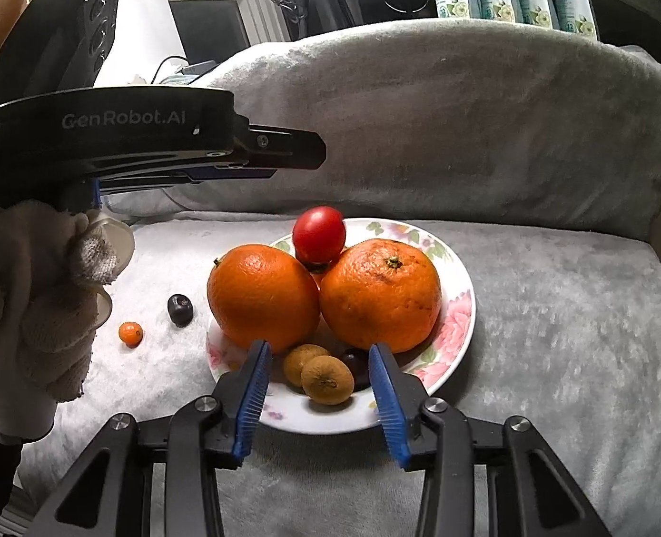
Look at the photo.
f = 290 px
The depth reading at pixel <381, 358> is 10.7 centimetres.
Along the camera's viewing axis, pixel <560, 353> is 14.1 centimetres out.
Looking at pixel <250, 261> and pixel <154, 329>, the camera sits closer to pixel <250, 261>.
